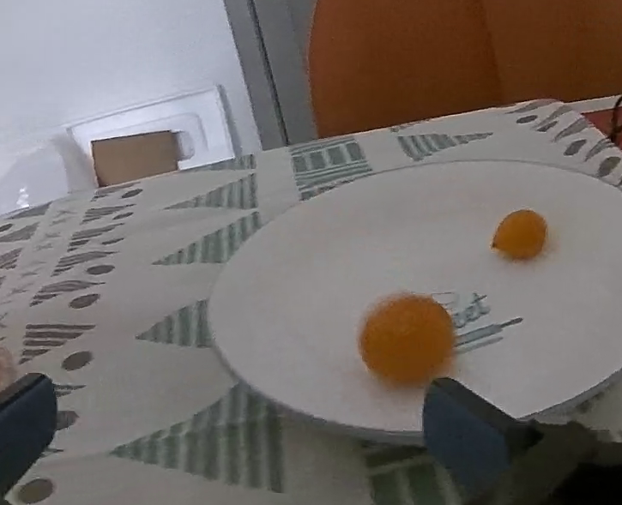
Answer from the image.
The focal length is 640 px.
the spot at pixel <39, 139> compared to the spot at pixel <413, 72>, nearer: spot at pixel <413, 72>
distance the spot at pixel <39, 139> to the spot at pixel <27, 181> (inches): 7.8
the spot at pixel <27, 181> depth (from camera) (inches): 63.7
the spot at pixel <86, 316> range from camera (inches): 14.0
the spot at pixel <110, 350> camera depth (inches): 12.9
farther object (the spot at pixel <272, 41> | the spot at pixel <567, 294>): spot at pixel <272, 41>
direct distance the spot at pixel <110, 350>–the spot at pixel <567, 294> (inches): 9.1
